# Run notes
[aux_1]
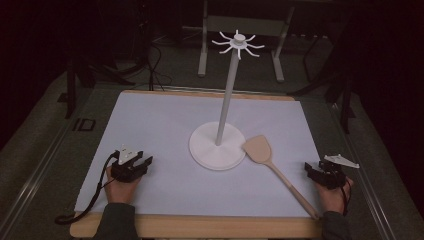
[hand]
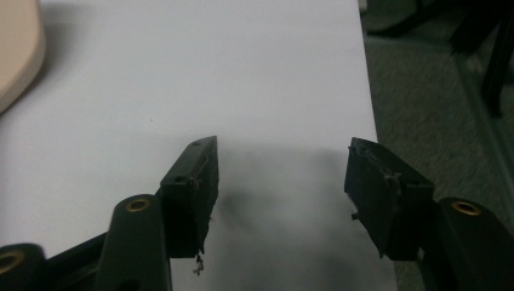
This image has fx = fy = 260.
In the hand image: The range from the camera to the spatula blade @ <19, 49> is 14.4 centimetres.
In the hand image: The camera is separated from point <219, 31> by 17.8 centimetres.
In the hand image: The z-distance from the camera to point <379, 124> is 100.0 centimetres.
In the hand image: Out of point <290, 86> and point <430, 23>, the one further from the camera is point <430, 23>.
